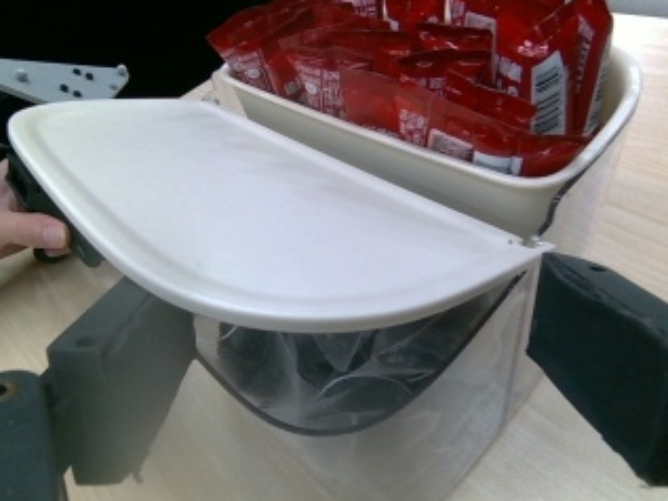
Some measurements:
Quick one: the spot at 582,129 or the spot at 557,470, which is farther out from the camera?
spot at 557,470
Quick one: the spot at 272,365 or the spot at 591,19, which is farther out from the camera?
spot at 272,365
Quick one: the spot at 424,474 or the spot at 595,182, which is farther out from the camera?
spot at 424,474
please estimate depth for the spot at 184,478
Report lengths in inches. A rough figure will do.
9
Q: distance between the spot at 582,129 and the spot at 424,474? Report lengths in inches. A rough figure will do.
5
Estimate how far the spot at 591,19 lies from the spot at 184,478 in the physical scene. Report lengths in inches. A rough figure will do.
10
